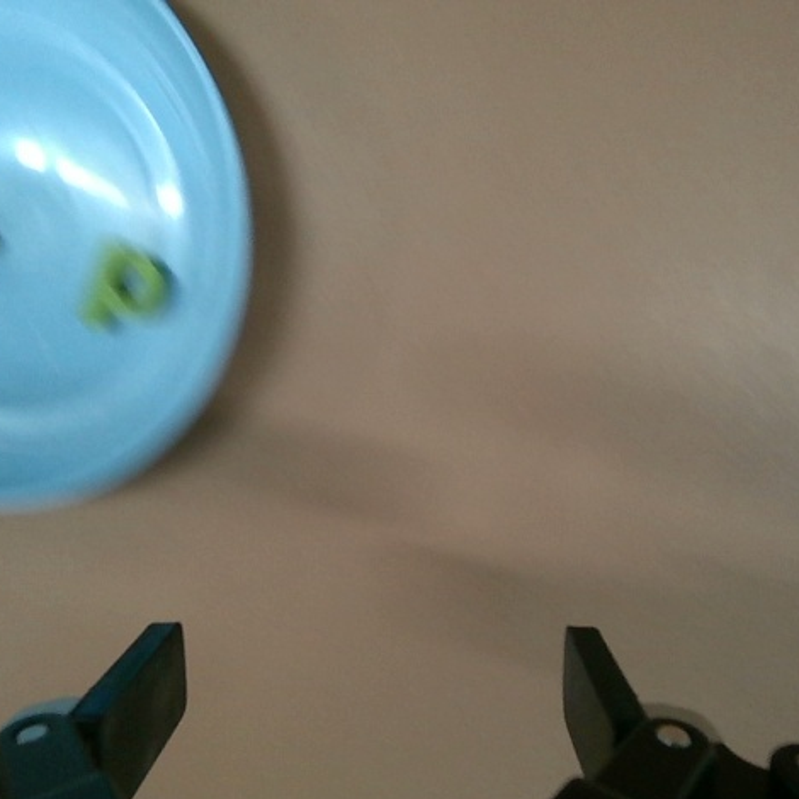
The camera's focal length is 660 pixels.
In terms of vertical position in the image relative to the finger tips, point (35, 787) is further down.
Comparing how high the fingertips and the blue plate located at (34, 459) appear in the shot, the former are lower.
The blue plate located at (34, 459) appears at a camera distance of 9.6 inches.
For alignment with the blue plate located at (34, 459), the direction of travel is left.
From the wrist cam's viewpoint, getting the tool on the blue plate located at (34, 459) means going up.
